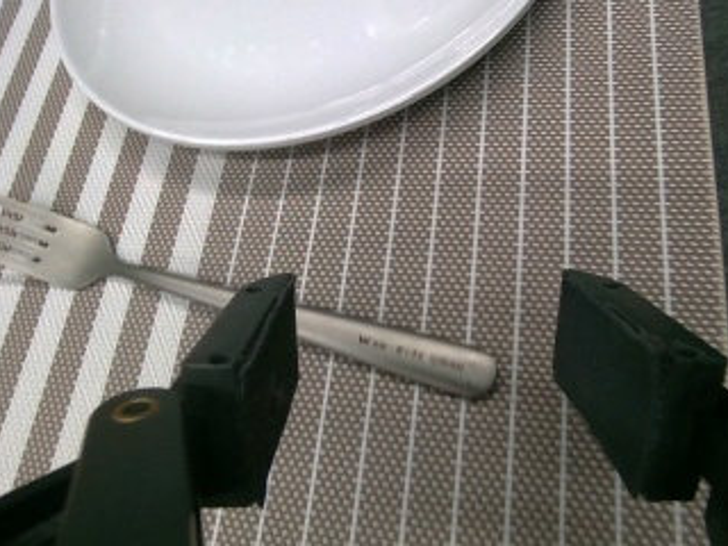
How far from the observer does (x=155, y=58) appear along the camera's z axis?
194 millimetres

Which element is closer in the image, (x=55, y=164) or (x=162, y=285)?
(x=162, y=285)

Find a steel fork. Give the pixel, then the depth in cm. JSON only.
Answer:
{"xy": [76, 258], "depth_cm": 17.7}

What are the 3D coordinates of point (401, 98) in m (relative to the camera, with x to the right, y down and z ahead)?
(0.011, -0.051, 0.146)

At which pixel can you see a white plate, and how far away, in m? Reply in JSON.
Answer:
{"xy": [269, 58], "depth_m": 0.185}

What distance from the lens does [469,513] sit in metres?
0.124

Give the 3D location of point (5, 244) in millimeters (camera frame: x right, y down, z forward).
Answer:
(-132, -11, 187)

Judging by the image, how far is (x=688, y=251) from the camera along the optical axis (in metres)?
0.132

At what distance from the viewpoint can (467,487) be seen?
0.415 ft

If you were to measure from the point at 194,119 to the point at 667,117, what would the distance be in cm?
15.3

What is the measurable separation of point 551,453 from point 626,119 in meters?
0.102

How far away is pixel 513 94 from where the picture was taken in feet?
0.526

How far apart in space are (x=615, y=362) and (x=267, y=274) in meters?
0.110

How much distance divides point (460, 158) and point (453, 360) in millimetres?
66

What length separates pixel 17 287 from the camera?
0.182 meters

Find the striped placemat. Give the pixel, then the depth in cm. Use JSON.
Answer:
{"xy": [588, 171], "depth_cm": 14.6}

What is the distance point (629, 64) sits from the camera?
0.505ft

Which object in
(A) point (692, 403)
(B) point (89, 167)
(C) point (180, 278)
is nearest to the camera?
(A) point (692, 403)

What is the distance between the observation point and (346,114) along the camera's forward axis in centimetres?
15.0

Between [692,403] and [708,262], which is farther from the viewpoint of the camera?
[708,262]
